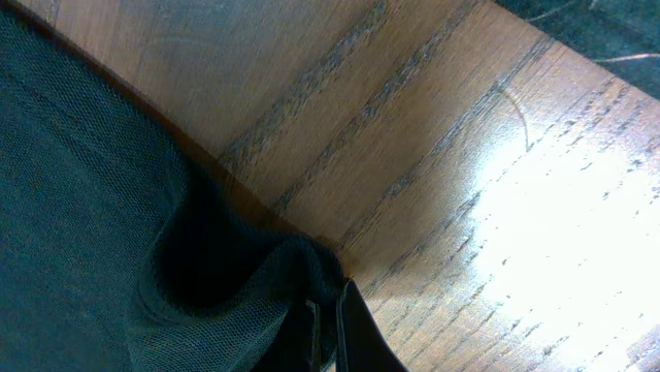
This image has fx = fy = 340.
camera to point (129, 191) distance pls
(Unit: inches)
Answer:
3.9 inches
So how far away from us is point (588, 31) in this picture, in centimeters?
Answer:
5.9 centimeters
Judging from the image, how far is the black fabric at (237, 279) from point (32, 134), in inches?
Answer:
3.0 inches
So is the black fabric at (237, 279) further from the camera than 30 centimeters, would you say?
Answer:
no
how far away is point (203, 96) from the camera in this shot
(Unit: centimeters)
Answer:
8.3 centimeters
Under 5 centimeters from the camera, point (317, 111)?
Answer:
no
